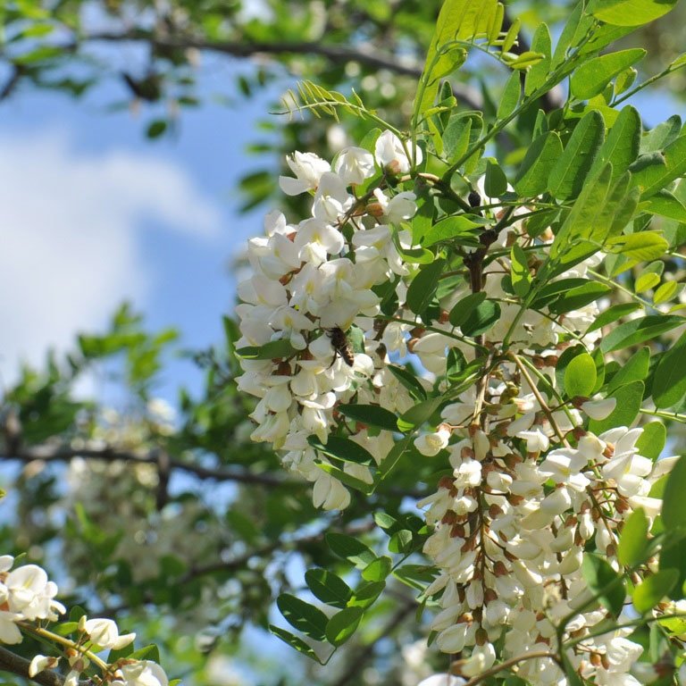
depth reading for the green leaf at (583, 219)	460 mm
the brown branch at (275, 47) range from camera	1129 mm
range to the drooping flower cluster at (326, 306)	474 mm
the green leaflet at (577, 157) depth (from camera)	491 mm
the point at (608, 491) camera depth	468 mm
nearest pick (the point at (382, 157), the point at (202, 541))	The point at (382, 157)
